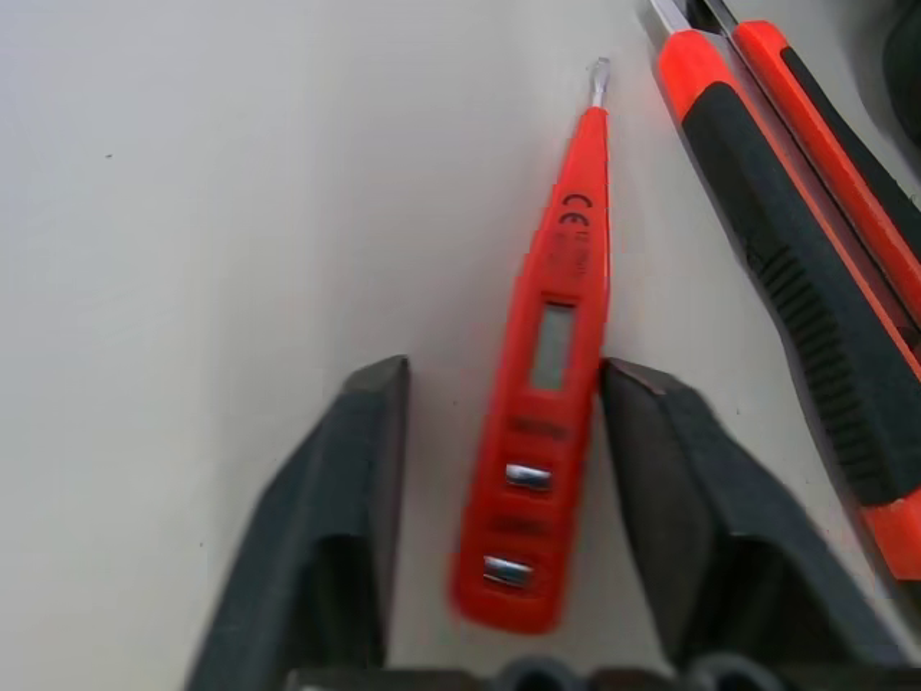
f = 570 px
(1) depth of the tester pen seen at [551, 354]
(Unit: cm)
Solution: about 9.3 cm
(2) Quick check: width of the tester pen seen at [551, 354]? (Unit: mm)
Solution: about 16 mm
